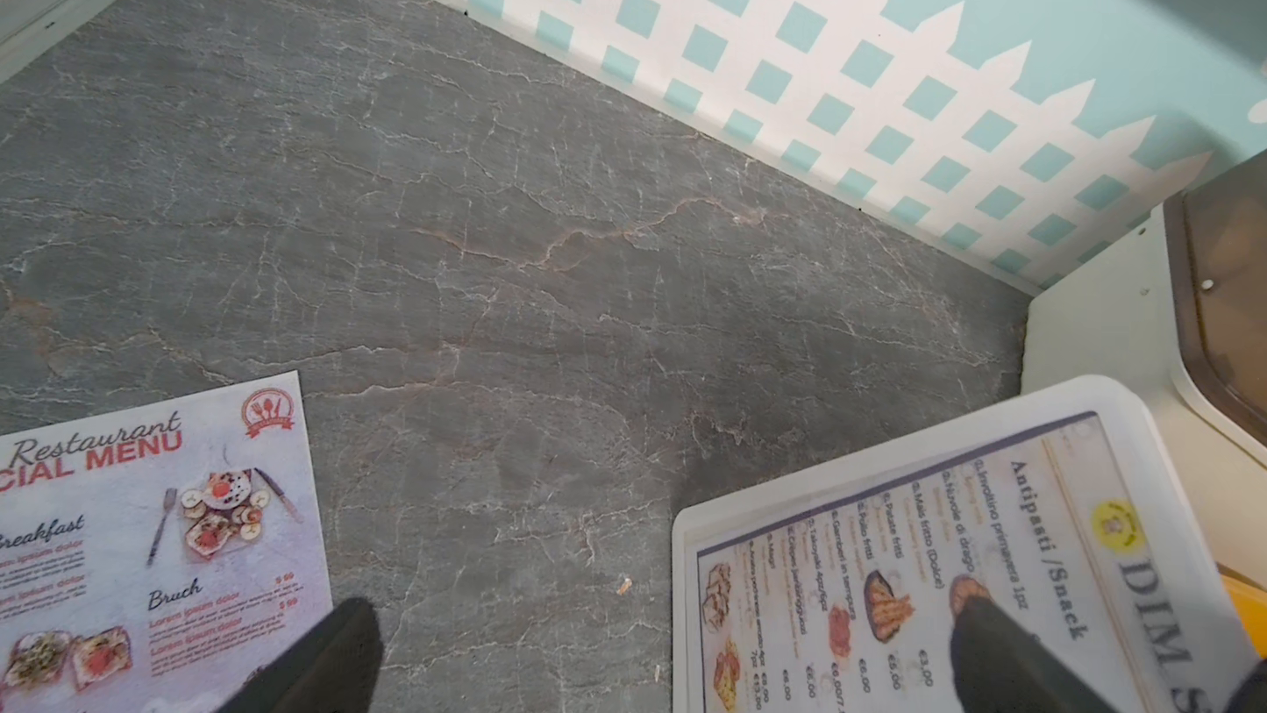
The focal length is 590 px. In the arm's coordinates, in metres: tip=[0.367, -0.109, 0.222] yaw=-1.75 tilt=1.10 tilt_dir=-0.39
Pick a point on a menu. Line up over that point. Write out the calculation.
Menu: pixel (94, 565)
Where the gripper would land: (476, 688)
Gap right in the image ~ -0.154 m
Gap up in the image ~ 0.036 m
Image right, in the arm's axes = (cos(yaw), sin(yaw)) = (cos(-1.75), sin(-1.75)) = (-0.178, -0.984)
Image up, in the arm's axes = (-sin(yaw), cos(yaw)) = (0.984, -0.178)
Move = gap right * image right + gap up * image up = -0.154 * (-0.178, -0.984) + 0.036 * (0.984, -0.178) = (0.063, 0.145) m
New position = tip + move = (0.367, -0.109) + (0.063, 0.145) = (0.430, 0.036) m
Distance to move = sqrt(0.063**2 + 0.145**2) = 0.158 m
Lined up before the move (within 0.02 m)? 0.158 >= 0.02, so no
